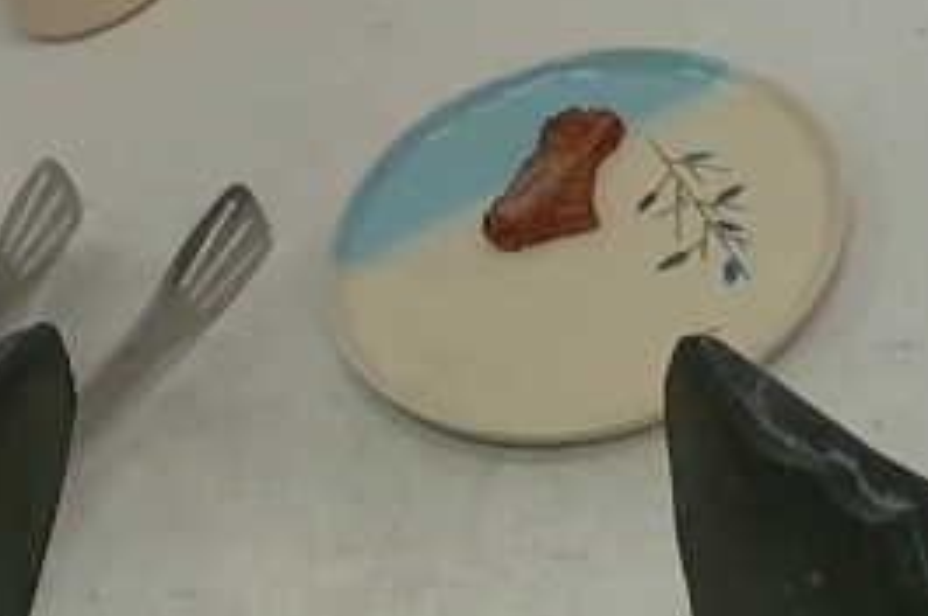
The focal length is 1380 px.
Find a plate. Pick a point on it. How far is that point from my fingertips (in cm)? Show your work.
Where the fingertips would meet: pixel (363, 369), depth ≈ 14.9 cm
Plate: pixel (541, 344), depth ≈ 51.1 cm
Forward = object depth - fingertip depth = 51.1 - 14.9 = 36.2 cm
Right of the fingertips ≈ 5.1 cm
Down from the fingertips ≈ 3.1 cm
Total distance = √(forward² + right² + down²) = √(36.2² + 5.1² + 3.1²) = 36.7 cm
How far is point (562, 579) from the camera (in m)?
0.445
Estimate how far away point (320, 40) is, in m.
0.715
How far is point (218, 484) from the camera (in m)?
0.518
